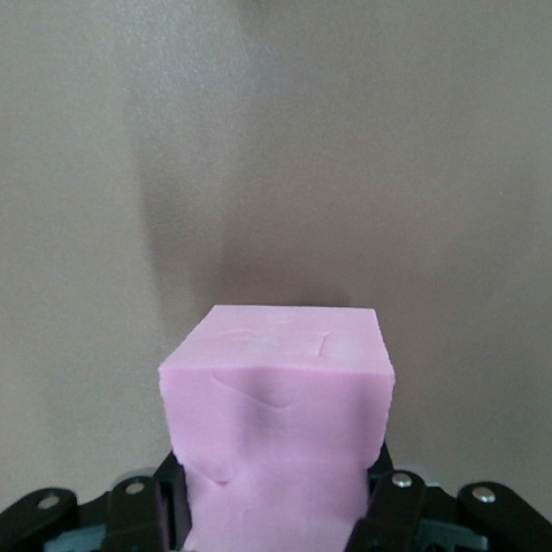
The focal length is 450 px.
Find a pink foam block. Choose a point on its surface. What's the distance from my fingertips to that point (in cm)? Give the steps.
Where the fingertips would meet: at (284, 439), depth ~ 16.4 cm
Pink foam block: at (276, 391), depth ~ 11.0 cm
Forward = object depth - fingertip depth = 11.0 - 16.4 = -5.4 cm
Right of the fingertips ~ 0.2 cm
Down from the fingertips ~ -3.2 cm
Distance = sqrt(forward**2 + right**2 + down**2) = sqrt((-5.4)**2 + 0.2**2 + (-3.2)**2) = 6.3 cm
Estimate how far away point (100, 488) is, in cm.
19.0
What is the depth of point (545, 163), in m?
0.165
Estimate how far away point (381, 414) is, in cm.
11.3
